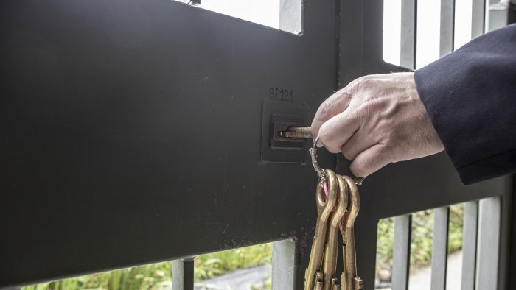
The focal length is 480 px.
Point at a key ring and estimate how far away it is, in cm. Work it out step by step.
Position in the image: (322, 171)
Edges: (309, 150), (360, 185)
Span in the image = √((360 - 309)² + (185 - 150)²) = 62 px
Real span ≈ 4.7 cm
Depth = focal length × real span / span in the image = 480 × 4.7 / 62 = 36.4 cm
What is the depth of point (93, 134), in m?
0.303
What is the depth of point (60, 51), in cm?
29.0
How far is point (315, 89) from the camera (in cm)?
43.3
